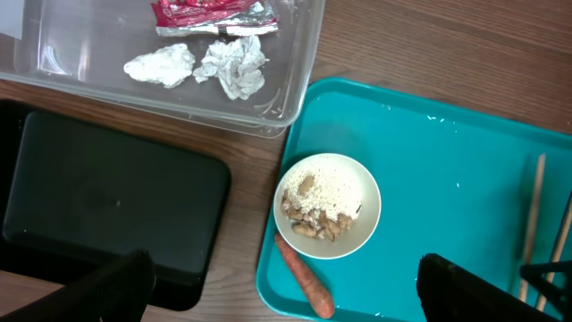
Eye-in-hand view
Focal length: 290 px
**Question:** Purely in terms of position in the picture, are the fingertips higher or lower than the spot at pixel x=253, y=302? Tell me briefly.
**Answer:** In the picture, the fingertips appear higher than the spot at pixel x=253, y=302.

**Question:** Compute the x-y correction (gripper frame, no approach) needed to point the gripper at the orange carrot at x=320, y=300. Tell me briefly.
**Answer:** It's 4 cm right and 23 cm down.

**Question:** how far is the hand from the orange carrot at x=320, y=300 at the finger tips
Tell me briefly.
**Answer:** The orange carrot at x=320, y=300 is 29 cm away.

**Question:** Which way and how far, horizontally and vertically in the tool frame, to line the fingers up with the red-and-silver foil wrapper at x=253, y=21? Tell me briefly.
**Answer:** Shift 4 cm left and 7 cm up.

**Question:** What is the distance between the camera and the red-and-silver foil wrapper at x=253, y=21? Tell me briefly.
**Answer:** About 31 cm from the camera.

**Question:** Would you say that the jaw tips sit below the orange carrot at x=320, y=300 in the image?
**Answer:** No.

